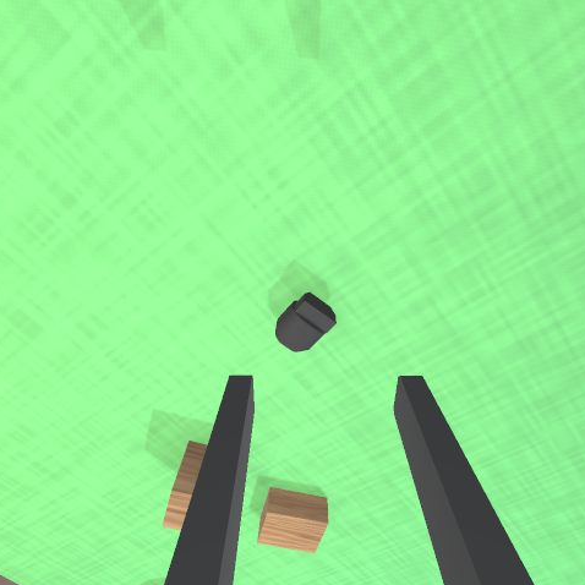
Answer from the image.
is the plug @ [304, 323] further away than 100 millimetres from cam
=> Yes
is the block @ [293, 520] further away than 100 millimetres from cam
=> Yes
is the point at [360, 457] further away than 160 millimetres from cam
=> Yes
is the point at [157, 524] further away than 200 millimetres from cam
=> Yes
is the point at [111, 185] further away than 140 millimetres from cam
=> Yes
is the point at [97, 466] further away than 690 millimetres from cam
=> No
